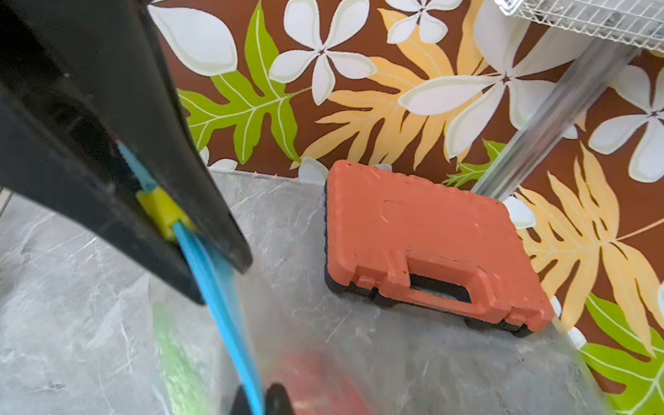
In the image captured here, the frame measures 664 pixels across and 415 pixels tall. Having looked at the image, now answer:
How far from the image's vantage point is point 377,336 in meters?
0.464

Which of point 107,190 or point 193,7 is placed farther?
point 193,7

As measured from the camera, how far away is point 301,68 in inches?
19.98

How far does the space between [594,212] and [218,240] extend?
0.632 meters

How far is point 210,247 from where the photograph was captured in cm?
8.6

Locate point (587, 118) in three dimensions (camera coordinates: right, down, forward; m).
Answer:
(0.351, -0.120, 0.613)

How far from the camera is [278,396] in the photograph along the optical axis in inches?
3.47

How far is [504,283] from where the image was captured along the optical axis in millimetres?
508

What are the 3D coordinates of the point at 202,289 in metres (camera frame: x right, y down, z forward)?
(-0.030, 0.017, 0.083)

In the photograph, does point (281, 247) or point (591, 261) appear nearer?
point (281, 247)

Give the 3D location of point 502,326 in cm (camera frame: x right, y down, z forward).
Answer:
(20.1, 13.5, 52.2)

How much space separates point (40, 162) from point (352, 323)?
42.9 cm

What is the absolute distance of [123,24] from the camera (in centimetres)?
6.0

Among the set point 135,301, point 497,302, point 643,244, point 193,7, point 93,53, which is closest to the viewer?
point 93,53

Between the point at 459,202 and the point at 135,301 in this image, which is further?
the point at 459,202

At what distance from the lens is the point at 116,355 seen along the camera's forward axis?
0.336 m

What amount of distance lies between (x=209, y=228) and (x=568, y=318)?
2.137ft

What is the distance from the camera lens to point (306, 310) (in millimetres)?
448

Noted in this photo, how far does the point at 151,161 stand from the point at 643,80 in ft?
2.138

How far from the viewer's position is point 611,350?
561mm

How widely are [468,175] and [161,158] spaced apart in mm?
709

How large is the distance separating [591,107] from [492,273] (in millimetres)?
284

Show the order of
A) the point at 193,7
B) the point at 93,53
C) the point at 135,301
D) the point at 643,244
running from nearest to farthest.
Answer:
the point at 93,53 < the point at 135,301 < the point at 193,7 < the point at 643,244
